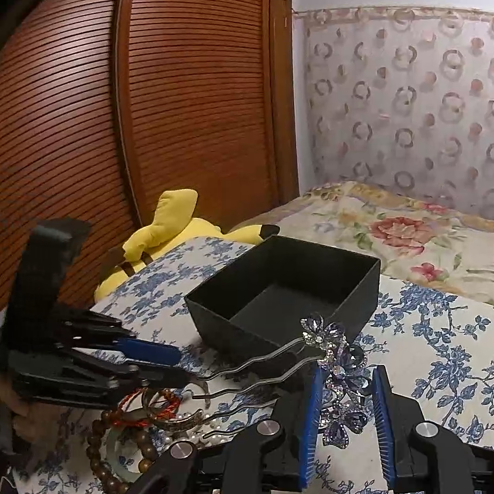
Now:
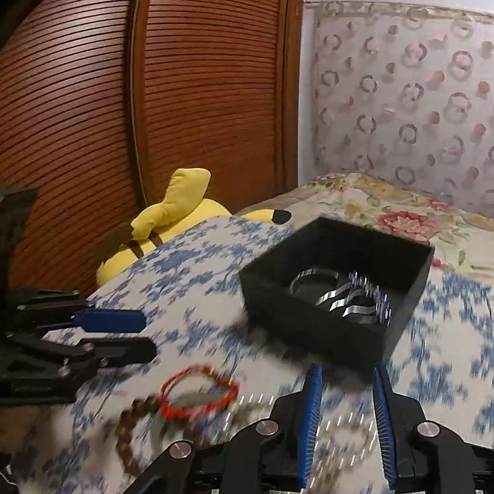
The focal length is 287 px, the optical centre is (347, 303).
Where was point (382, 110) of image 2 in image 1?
[377, 116]
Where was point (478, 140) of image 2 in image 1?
[476, 140]
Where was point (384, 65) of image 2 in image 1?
[376, 70]
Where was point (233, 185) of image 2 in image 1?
[232, 199]
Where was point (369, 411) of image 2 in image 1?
hidden
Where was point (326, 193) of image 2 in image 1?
[320, 204]
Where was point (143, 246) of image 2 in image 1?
[135, 267]
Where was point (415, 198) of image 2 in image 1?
[411, 203]
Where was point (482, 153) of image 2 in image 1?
[480, 153]
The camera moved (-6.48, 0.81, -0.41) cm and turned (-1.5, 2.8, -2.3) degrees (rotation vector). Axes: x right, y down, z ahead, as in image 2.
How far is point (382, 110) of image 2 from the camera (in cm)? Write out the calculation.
Same point in image 1: (377, 116)
Lens distortion: too large to triangulate
Estimated depth: about 170.4 cm
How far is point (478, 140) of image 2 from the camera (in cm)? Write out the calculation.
Same point in image 1: (476, 140)
Lens distortion: too large to triangulate
Estimated depth: about 156.7 cm
